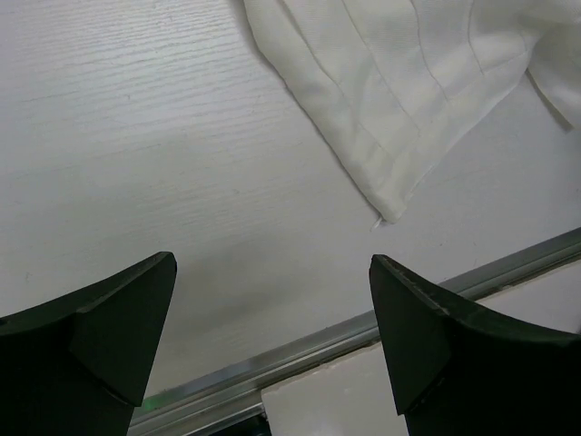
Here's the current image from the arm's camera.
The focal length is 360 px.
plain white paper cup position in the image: Not in frame.
thin white creased fabric clothing pixel: (399, 82)
